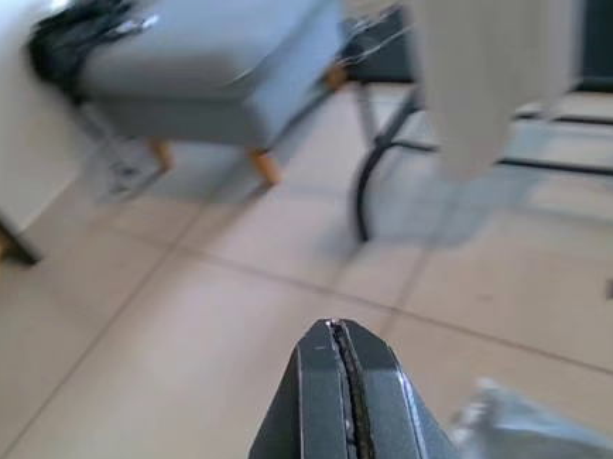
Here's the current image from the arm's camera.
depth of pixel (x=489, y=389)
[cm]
81.8 centimeters
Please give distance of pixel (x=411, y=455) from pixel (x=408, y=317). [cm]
90.8 centimeters
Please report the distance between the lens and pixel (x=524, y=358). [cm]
86.3 centimeters
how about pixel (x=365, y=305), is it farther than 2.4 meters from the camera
no
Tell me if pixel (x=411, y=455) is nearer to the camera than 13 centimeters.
yes
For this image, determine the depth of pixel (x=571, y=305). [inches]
35.5 inches
